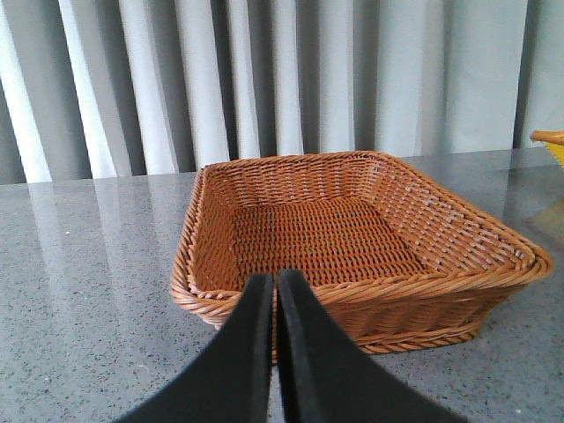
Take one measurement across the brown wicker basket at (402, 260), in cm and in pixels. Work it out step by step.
True size ≈ 25.5 cm
Edge pixels: (185, 220), (534, 279)
Size in the image = √((534 - 185)² + (279 - 220)²) = 354 px
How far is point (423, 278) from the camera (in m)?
0.252
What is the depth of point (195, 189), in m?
0.450
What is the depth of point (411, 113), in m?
0.757
